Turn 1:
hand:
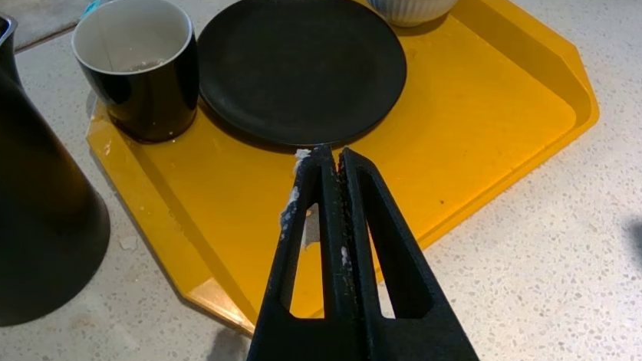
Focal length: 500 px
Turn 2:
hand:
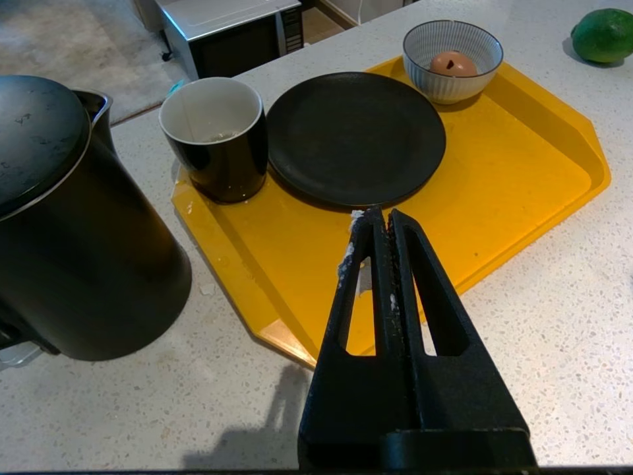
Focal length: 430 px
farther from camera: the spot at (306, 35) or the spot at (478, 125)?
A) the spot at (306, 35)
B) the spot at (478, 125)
A
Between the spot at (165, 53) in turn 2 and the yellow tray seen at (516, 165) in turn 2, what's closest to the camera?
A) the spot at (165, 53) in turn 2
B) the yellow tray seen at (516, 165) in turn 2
B
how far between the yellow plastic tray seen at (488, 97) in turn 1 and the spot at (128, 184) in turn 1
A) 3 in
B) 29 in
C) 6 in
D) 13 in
D
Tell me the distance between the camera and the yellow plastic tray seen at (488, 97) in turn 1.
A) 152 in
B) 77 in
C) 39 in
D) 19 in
D
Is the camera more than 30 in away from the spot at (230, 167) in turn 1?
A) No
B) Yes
A
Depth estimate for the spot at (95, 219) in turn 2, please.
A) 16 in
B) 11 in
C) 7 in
B
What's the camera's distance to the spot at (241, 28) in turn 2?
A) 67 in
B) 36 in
A
